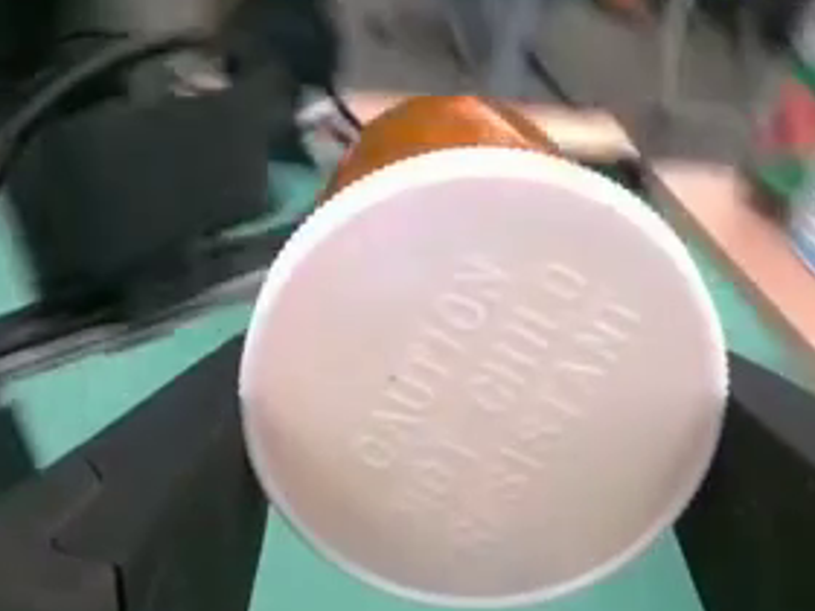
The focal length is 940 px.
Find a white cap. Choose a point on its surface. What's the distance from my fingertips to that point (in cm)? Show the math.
Where the fingertips would meet: pixel (457, 365), depth ≈ 10.9 cm
White cap: pixel (487, 373), depth ≈ 8.6 cm
Forward = object depth − fingertip depth = 8.6 − 10.9 = -2.3 cm
Right of the fingertips ≈ 0.1 cm
Down from the fingertips ≈ -0.3 cm
Straight-line distance = √(forward² + right² + down²) = √((-2.3)² + 0.1² + (-0.3)²) = 2.3 cm
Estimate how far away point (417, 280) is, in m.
0.08
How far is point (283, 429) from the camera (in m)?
0.09
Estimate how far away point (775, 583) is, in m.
0.08
